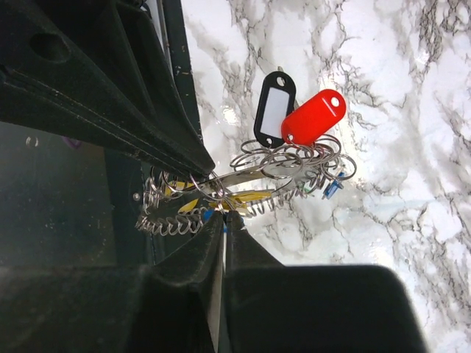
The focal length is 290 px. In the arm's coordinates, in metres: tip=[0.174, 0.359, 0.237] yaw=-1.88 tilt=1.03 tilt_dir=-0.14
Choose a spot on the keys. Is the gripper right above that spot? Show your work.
Keys: pixel (246, 196)
Spot straight below the gripper: (282, 217)
Gap right in the picture: about 0.007 m (measured parallel to the ground, though from here the point appears left of the landing spot)
Gap up in the picture: about 0.011 m
Picture right, in the arm's axes = (cos(yaw), sin(yaw)) = (cos(-1.88), sin(-1.88)) = (-0.304, -0.953)
Picture up, in the arm's axes = (-sin(yaw), cos(yaw)) = (0.953, -0.304)
Move = gap right * picture right + gap up * picture up = 0.007 * (-0.304, -0.953) + 0.011 * (0.953, -0.304) = (0.008, -0.010) m
Target = tip + move = (0.174, 0.359) + (0.008, -0.010) = (0.182, 0.349) m
Distance to move = sqrt(0.008^2 + (-0.010)^2) = 0.013 m
Lined up (within 0.02 m)? 0.013 < 0.02, so yes
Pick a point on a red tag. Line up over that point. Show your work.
Red tag: pixel (312, 118)
Spot straight below the gripper: (282, 217)
Gap right in the picture: about 0.045 m
Gap up in the picture: about 0.059 m
Picture right, in the arm's axes = (cos(yaw), sin(yaw)) = (cos(-1.88), sin(-1.88)) = (-0.304, -0.953)
Picture up, in the arm's axes = (-sin(yaw), cos(yaw)) = (0.953, -0.304)
Move = gap right * picture right + gap up * picture up = 0.045 * (-0.304, -0.953) + 0.059 * (0.953, -0.304) = (0.043, -0.061) m
Target = tip + move = (0.174, 0.359) + (0.043, -0.061) = (0.217, 0.298) m
Distance to move = sqrt(0.043^2 + (-0.061)^2) = 0.075 m
Lined up already (within 0.02 m)? 0.075 >= 0.02, so no
